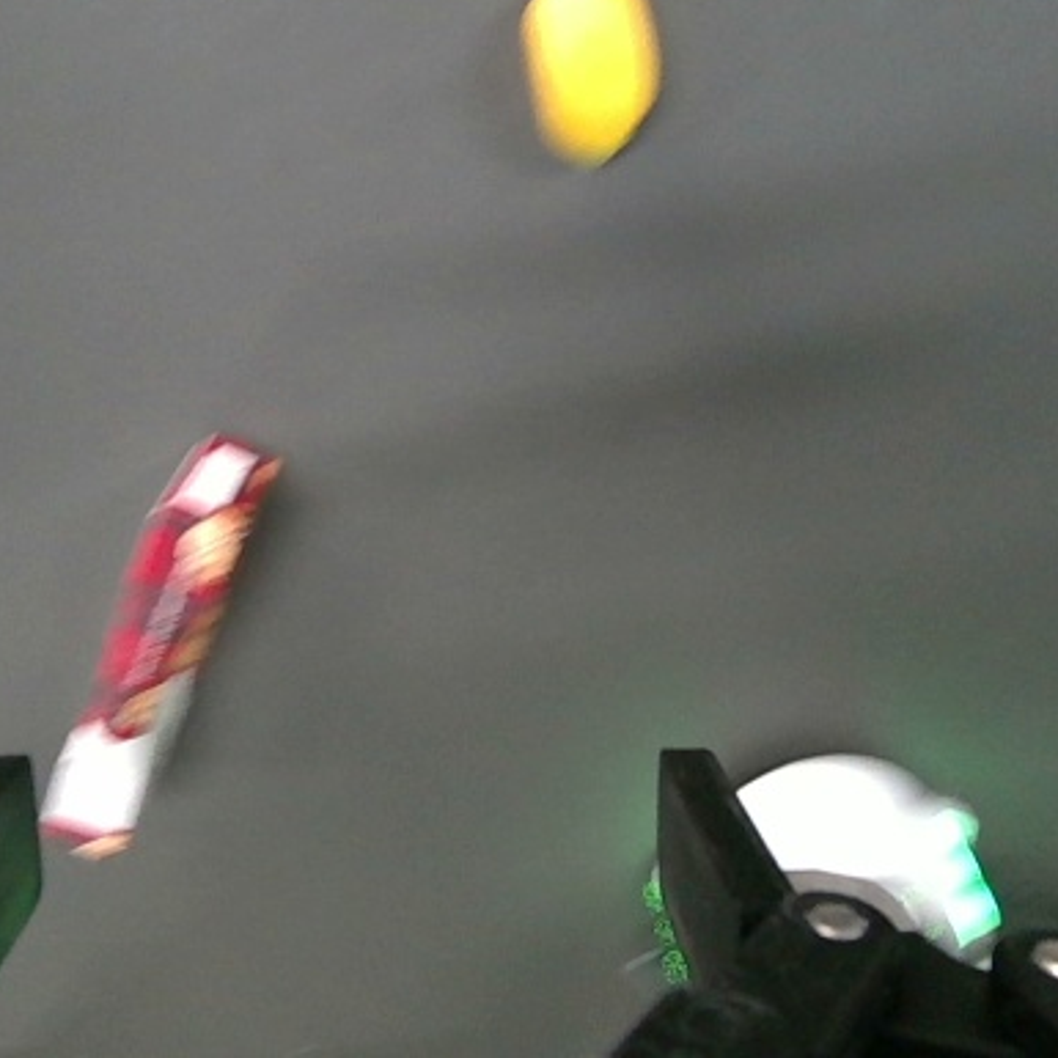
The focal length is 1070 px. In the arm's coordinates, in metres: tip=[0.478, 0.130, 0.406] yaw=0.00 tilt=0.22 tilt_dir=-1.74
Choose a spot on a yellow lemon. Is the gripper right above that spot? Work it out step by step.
Yellow lemon: at (589, 64)
Going straight down, the gripper lands at: (412, 249)
Error right in the image ≈ 0.070 m
Error up in the image ≈ 0.082 m
Image right, in the arm's axes = (cos(yaw), sin(yaw)) = (cos(0.00), sin(0.00)) = (1.000, 0.000)
Image up, in the arm's axes = (-sin(yaw), cos(yaw)) = (0.000, 1.000)
Move = error right × image right + error up × image up = 0.070 × (1.000, 0.000) + 0.082 × (0.000, 1.000) = (0.070, 0.082) m
New position = tip + move = (0.478, 0.130) + (0.070, 0.082) = (0.548, 0.212) m
Length of the move = √(0.070² + 0.082²) = 0.108 m
Lined up (within 0.02 m)? 0.108 ≥ 0.02, so no
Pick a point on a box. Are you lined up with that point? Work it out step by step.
Box: at (163, 633)
Going straight down, the gripper lands at: (412, 249)
Error right in the image ≈ -0.110 m
Error up in the image ≈ -0.157 m
Image right, in the arm's axes = (cos(yaw), sin(yaw)) = (cos(0.00), sin(0.00)) = (1.000, 0.000)
Image up, in the arm's axes = (-sin(yaw), cos(yaw)) = (0.000, 1.000)
Move = error right × image right + error up × image up = -0.110 × (1.000, 0.000) + (-0.157) × (0.000, 1.000) = (-0.110, -0.157) m
New position = tip + move = (0.478, 0.130) + (-0.110, -0.157) = (0.368, -0.027) m
Length of the move = √((-0.110)² + (-0.157)²) = 0.192 m
Lined up (within 0.02 m)? 0.192 ≥ 0.02, so no
